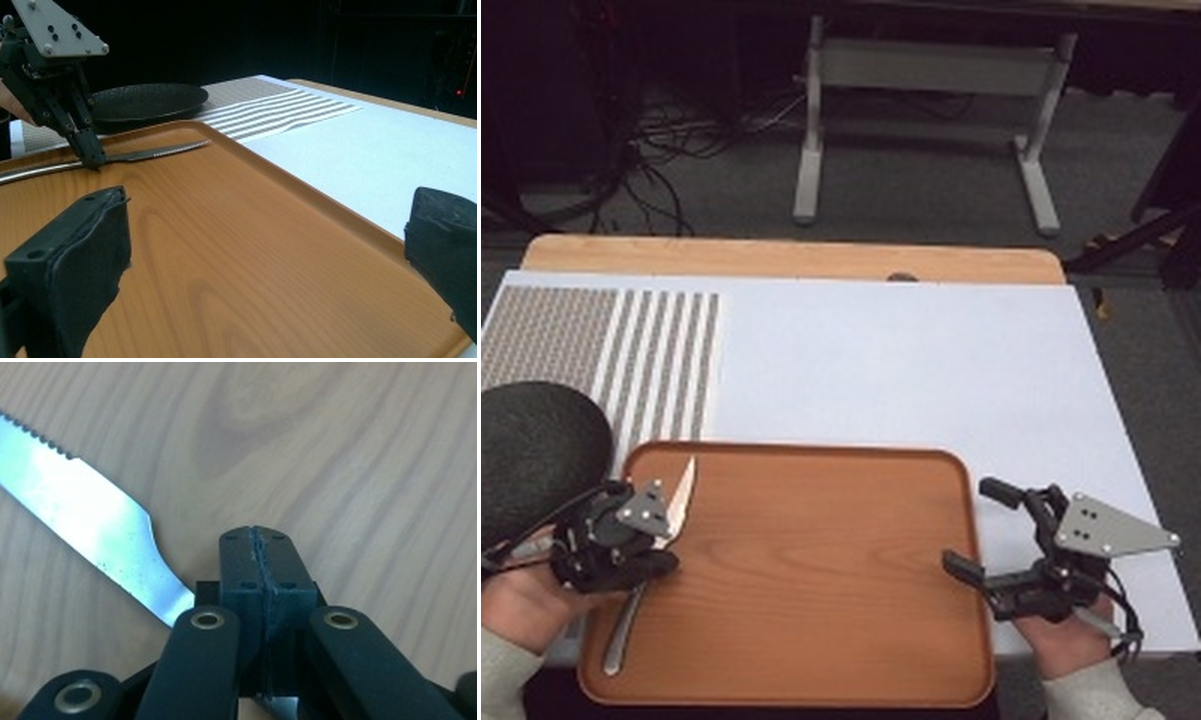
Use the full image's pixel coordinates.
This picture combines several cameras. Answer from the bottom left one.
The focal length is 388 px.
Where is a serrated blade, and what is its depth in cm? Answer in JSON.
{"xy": [68, 496], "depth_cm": 11.2}
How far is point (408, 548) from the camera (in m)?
0.11
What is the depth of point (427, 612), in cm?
11.2
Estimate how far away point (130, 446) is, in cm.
11.5
